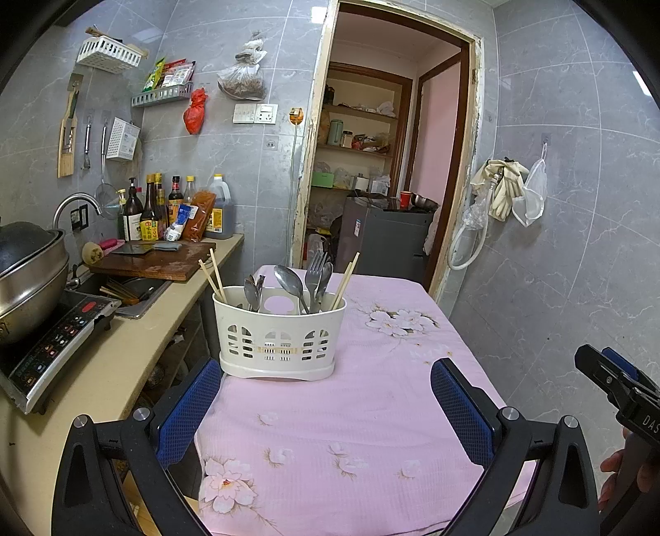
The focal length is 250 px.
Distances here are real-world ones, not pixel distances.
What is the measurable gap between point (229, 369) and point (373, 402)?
22.4cm

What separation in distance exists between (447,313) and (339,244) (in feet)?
3.132

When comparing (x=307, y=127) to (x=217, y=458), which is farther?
(x=307, y=127)

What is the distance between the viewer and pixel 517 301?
76.8 centimetres

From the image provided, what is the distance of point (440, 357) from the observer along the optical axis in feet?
1.508

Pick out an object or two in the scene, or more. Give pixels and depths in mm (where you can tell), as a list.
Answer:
- pink flowered cloth (355,417): 319 mm
- white slotted caddy (279,336): 330 mm
- fork (316,268): 385 mm
- pot (29,272)

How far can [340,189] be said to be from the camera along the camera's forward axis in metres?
2.095

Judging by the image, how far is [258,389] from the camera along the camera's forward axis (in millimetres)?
345

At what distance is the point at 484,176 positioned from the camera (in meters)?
0.853

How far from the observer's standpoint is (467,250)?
1064mm

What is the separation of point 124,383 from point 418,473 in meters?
0.429

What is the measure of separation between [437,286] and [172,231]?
1.217 meters

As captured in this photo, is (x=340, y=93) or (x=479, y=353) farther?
(x=340, y=93)

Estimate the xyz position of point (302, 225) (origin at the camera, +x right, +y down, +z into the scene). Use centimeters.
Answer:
(-9.6, -25.1, 102.6)

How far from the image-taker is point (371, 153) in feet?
6.840

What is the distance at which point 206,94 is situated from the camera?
0.712 m

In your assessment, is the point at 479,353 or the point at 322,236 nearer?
the point at 479,353

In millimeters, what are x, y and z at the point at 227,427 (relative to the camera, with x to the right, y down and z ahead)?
(-126, 179, 270)
